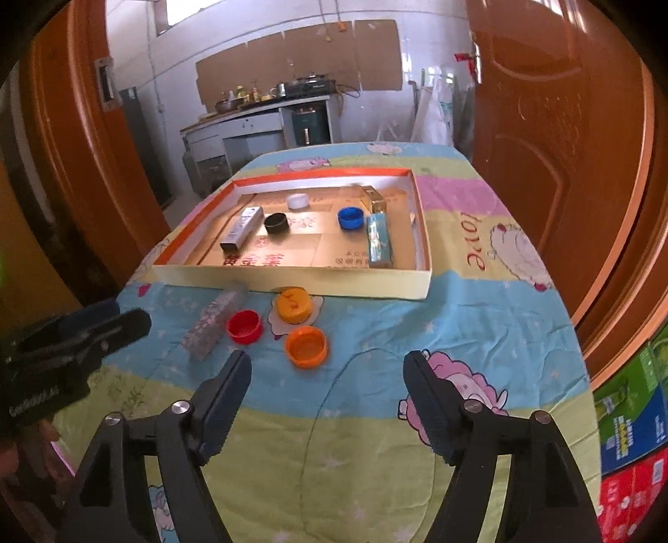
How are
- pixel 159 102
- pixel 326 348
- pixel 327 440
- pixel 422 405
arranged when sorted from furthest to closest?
1. pixel 159 102
2. pixel 326 348
3. pixel 327 440
4. pixel 422 405

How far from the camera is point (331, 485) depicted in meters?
0.118

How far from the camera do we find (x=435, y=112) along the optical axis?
1.078 meters

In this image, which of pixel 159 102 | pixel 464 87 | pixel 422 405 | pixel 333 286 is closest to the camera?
pixel 422 405

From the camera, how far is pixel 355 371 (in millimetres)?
172

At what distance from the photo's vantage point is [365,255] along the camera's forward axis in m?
0.257

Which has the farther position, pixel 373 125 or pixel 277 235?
pixel 373 125

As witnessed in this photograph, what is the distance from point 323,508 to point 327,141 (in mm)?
1903

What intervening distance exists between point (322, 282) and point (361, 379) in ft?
0.286

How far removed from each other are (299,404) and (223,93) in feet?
8.399

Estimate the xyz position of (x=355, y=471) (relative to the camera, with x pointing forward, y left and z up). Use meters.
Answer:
(0.123, -0.015, -0.109)

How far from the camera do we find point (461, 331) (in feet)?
0.593

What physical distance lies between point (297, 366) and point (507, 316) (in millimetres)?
179

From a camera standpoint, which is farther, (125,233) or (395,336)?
(125,233)

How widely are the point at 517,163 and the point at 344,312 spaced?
0.762 metres

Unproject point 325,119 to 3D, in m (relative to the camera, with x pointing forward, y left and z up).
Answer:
(1.513, 0.025, 1.151)

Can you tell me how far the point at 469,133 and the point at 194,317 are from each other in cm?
169.8

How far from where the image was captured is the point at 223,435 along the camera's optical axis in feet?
0.237

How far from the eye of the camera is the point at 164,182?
2.293 m

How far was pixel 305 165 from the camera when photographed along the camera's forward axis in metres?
0.503

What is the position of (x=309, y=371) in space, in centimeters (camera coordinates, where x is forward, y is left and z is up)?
(17.7, 1.4, -6.1)

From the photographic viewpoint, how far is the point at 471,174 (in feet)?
1.319

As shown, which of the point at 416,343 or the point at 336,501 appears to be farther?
the point at 416,343
